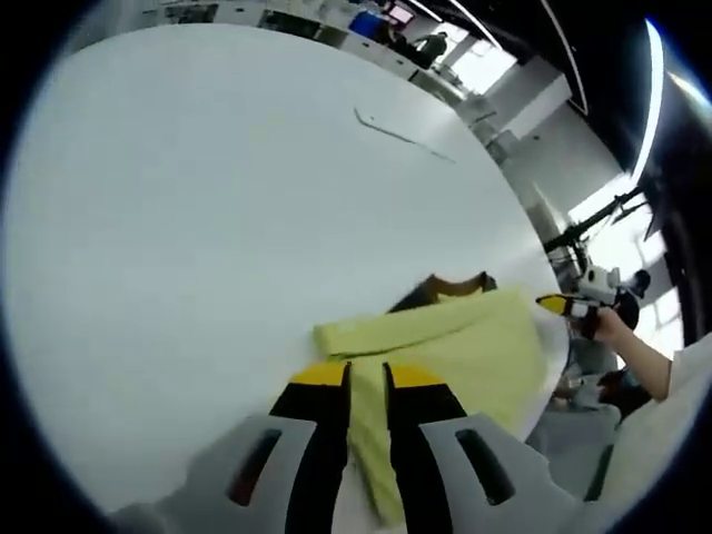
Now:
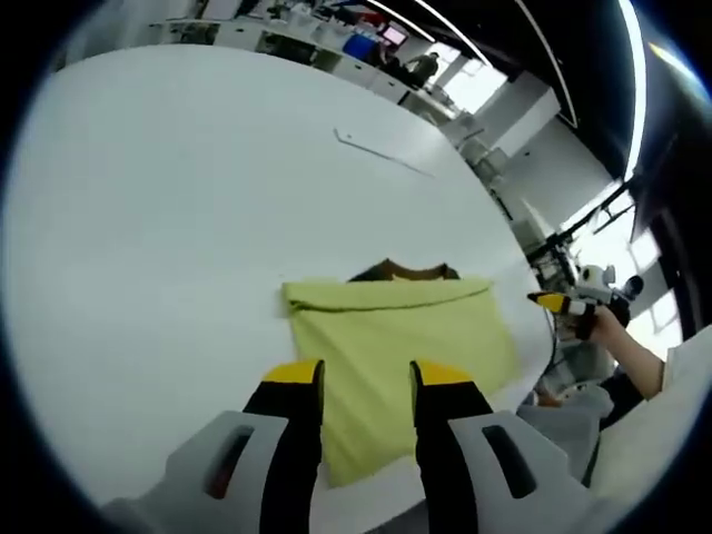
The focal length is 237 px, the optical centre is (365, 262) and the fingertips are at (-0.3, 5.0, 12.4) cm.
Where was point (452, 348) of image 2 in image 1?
[491, 372]
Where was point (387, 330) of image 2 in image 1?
[431, 360]
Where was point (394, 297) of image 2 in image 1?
[439, 321]
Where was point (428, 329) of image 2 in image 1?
[471, 354]
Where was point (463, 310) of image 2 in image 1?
[501, 326]
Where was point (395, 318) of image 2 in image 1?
[439, 344]
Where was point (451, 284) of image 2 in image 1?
[490, 297]
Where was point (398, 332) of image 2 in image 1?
[442, 360]
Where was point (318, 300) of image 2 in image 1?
[365, 344]
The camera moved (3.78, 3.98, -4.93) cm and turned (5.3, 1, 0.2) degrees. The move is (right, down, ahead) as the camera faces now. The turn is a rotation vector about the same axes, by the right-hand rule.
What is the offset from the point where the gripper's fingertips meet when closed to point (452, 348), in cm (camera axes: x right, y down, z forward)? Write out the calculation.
In image 1: (491, 372)
Lens distortion: too large to triangulate
Depth ≈ 27.5 cm
Right of the camera ≈ 11.1 cm
Down from the camera ≈ 11.1 cm
From the fingertips = (right, down, depth) - fingertips = (11.1, 11.1, 27.5) - (-0.3, 5.0, 12.4) = (11.4, 6.1, 15.1) cm
Between the fingers? no
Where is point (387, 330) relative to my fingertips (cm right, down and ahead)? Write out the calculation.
In image 1: (431, 360)
Lens distortion: too large to triangulate
Depth ≈ 23.9 cm
Right of the camera ≈ 2.3 cm
Down from the camera ≈ 7.1 cm
From the fingertips = (right, down, depth) - fingertips = (2.3, 7.1, 23.9) - (-0.3, 5.0, 12.4) = (2.6, 2.1, 11.5) cm
Between the fingers? no
